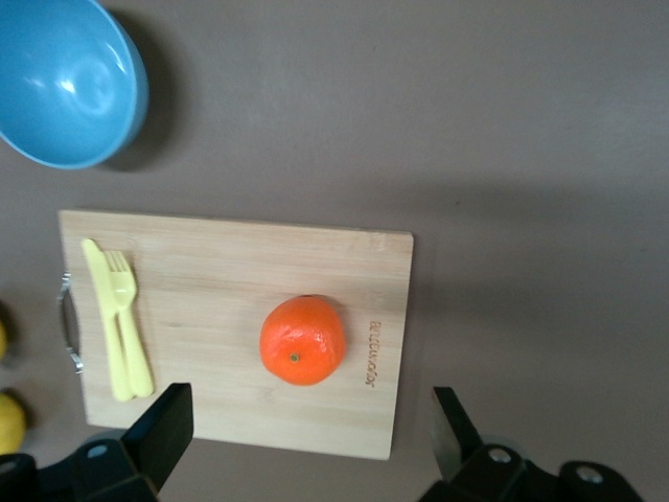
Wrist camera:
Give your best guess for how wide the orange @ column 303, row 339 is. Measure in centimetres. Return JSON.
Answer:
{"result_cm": 7.2}
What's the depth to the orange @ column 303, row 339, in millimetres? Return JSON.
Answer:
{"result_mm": 332}
